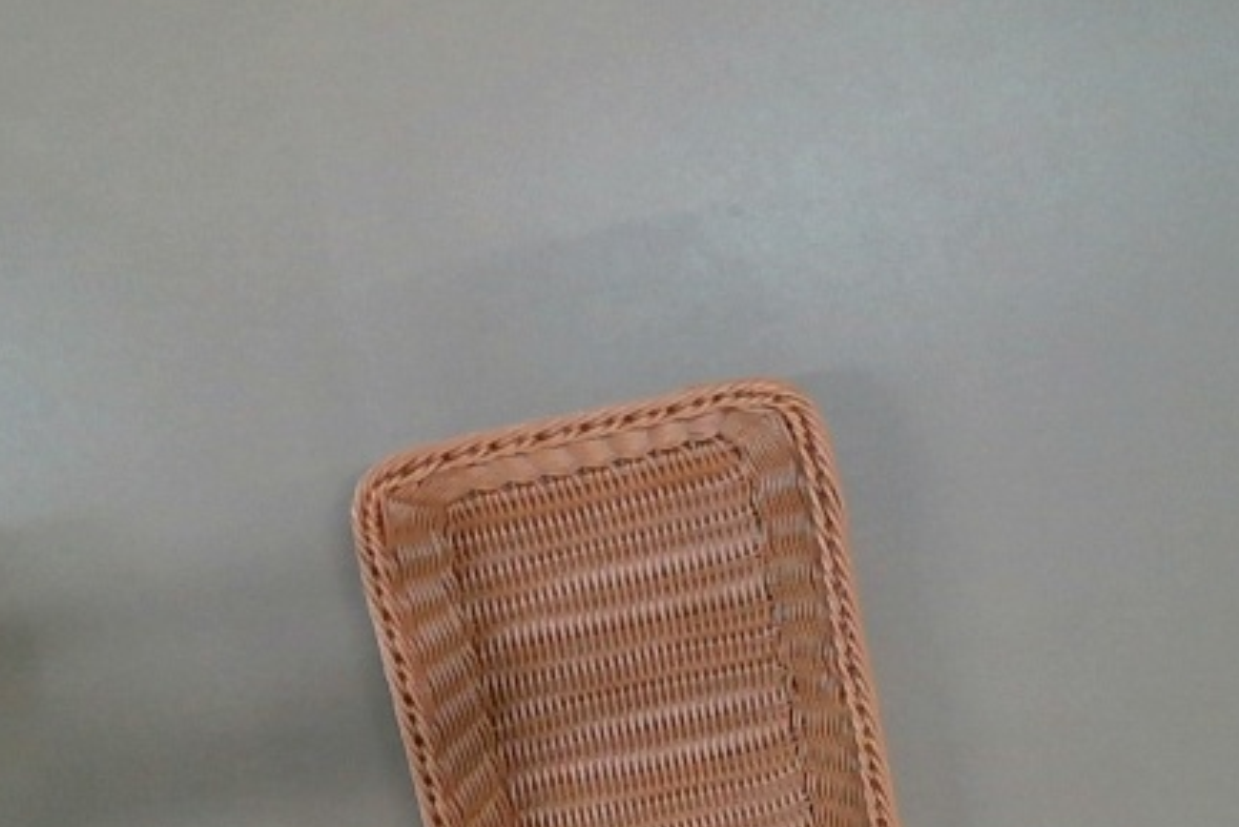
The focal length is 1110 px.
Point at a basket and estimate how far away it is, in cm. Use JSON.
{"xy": [616, 613], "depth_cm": 62.4}
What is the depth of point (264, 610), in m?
0.63
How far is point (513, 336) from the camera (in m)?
0.61
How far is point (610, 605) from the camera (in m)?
0.62
